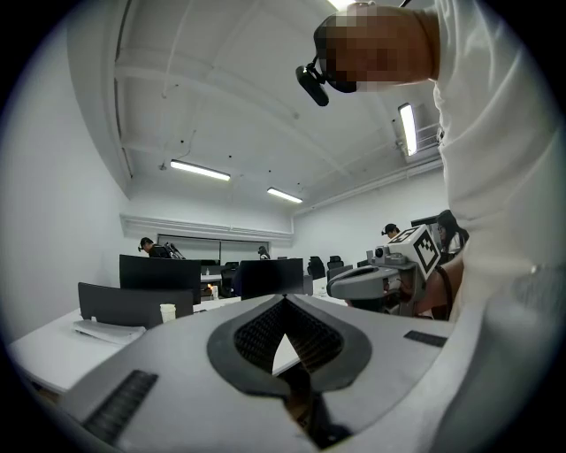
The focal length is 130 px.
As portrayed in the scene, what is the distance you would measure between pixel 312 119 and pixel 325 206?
2703mm

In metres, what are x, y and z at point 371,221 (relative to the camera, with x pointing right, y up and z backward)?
(2.321, 0.145, -3.138)

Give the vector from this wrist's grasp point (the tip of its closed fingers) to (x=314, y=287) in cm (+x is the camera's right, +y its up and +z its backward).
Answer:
(40.8, -75.6, -155.9)

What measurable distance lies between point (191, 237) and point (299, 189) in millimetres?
3670

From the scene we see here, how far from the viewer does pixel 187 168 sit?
6.878 feet

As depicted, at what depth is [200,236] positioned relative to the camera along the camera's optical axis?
3.453 metres

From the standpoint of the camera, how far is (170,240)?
3.068 m

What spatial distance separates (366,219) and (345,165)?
1.540m

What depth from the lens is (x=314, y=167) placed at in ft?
10.843

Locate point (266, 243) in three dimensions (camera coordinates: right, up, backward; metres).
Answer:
(-0.612, -0.621, -4.955)

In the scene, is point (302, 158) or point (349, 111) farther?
point (302, 158)

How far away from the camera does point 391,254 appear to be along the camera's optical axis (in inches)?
7.64

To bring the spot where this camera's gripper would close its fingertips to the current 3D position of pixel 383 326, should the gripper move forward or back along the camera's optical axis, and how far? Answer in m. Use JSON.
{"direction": "back", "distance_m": 0.065}

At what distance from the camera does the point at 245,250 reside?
441.2 cm

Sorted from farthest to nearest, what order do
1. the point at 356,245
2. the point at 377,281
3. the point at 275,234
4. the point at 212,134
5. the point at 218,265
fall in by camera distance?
the point at 275,234, the point at 218,265, the point at 356,245, the point at 212,134, the point at 377,281

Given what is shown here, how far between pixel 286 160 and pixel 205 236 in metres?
2.989

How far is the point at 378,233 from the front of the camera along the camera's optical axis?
2.982 metres

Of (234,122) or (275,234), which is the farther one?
(275,234)

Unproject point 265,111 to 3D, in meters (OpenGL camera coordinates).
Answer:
(-0.279, 1.865, -1.768)

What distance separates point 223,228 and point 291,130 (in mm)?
2882

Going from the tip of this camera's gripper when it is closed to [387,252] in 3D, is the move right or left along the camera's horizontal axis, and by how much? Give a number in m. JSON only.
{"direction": "right", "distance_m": 0.178}

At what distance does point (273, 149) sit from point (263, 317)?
3.140m

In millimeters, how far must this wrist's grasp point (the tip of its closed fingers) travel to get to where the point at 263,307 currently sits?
37

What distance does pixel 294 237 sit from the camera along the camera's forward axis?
4.964 metres

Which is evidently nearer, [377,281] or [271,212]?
[377,281]

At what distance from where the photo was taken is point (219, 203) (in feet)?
12.229

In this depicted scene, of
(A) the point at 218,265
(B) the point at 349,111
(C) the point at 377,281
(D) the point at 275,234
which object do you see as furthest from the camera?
(D) the point at 275,234
